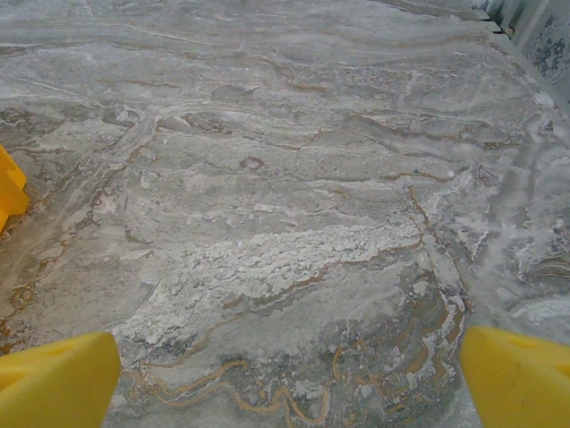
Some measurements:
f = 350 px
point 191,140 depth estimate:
23cm
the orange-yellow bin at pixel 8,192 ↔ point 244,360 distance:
15cm
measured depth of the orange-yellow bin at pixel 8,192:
18cm
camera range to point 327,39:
32cm
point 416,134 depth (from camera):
24cm
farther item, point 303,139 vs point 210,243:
point 303,139
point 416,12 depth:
36cm
